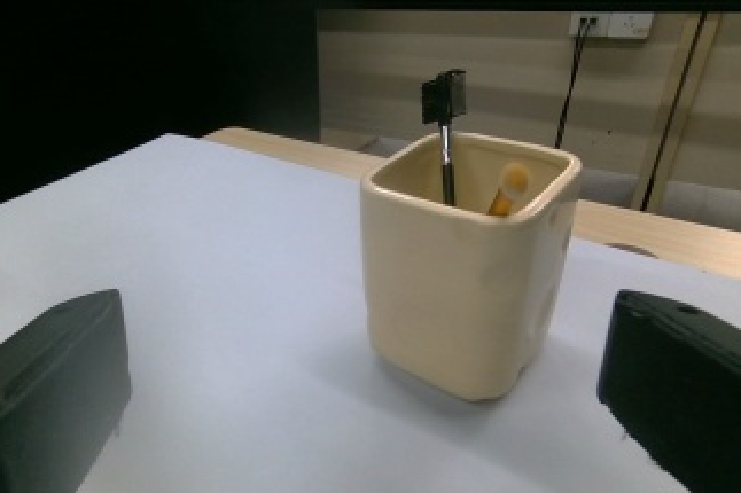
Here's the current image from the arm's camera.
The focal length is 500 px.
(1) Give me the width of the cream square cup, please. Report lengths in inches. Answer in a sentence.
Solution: The cream square cup measures 3.8 inches across.
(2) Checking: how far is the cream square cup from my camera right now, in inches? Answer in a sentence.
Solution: Along the camera's viewing axis, the cream square cup is 8.1 inches out.
